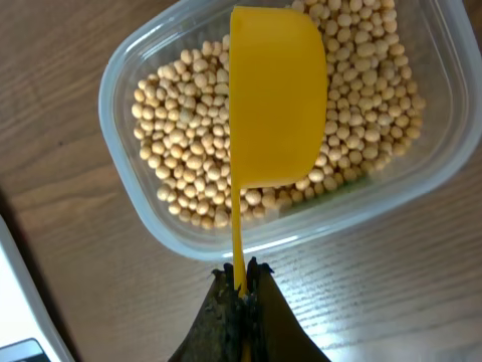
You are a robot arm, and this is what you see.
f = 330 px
| the scoop at (278,58) depth from viewpoint | 10.4cm |
| the scoop at (278,58) up/down from approach axis (gripper frame) | 6.3cm up |
| side shift to align with the scoop at (278,58) | 1.4cm right |
